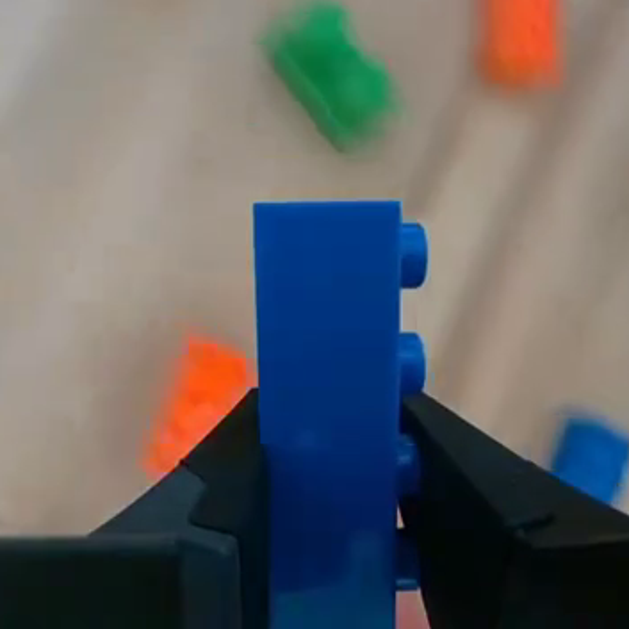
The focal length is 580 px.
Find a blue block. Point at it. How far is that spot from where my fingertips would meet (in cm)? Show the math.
Where the fingertips would meet: at (332, 415), depth ≈ 11.0 cm
Blue block: at (325, 389), depth ≈ 8.1 cm
Forward = object depth - fingertip depth = 8.1 - 11.0 = -2.9 cm
Right of the fingertips ≈ -0.4 cm
Down from the fingertips ≈ -0.9 cm
Distance = sqrt(forward^2 + right^2 + down^2) = sqrt((-2.9)^2 + (-0.4)^2 + (-0.9)^2) = 3.1 cm
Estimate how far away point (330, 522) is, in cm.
8.3
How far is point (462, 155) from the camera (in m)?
0.300
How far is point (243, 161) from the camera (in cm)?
27.5
